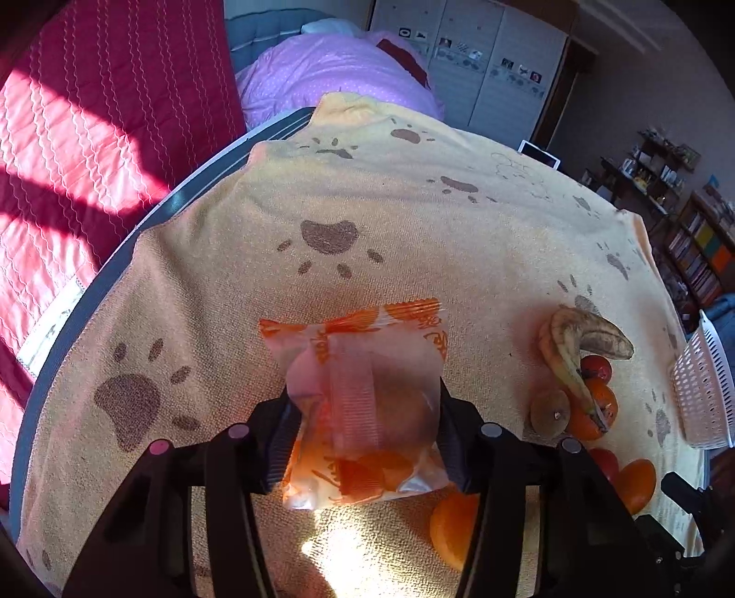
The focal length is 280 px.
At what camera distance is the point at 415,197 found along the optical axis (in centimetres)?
23.5

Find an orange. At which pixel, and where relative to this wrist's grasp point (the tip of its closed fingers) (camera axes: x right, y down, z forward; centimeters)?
[453, 531], offset (3.4, 5.1, -5.3)

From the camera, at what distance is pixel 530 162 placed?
0.39 meters

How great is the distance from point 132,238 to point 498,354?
0.29 m

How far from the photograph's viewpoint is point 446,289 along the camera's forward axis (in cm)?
18.3

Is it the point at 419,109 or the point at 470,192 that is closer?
the point at 470,192

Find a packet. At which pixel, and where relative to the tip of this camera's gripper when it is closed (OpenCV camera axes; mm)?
(362,405), offset (0, -4, -48)

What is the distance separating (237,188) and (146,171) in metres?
0.59

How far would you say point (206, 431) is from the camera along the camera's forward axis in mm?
105

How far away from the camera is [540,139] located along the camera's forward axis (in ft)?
12.48

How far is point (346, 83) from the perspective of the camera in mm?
740

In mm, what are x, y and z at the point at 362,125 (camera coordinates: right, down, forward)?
(-3, -245, 336)

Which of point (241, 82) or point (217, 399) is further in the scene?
point (241, 82)

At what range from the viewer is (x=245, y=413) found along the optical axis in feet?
0.38

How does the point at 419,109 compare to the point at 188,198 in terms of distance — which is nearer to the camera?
the point at 188,198

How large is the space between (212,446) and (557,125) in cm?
589.0

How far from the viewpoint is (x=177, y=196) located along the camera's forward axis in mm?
215

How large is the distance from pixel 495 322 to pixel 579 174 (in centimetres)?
440.8

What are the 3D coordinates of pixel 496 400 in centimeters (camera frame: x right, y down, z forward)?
(7.5, 5.5, 14.1)
